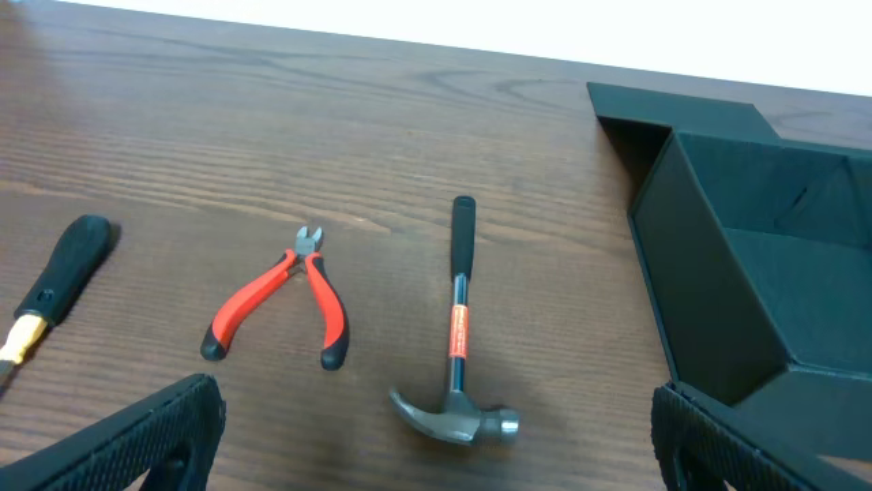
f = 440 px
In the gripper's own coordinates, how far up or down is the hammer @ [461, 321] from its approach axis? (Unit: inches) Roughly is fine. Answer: Move the gripper 3 inches down.
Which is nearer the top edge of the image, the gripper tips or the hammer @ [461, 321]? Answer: The hammer @ [461, 321] is nearer the top of the image than the gripper tips.
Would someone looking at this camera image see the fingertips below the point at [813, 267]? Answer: Yes.
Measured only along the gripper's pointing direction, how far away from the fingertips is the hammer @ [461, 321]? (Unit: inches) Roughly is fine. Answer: Looks like 6 inches.
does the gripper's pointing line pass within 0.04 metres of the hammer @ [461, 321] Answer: No.
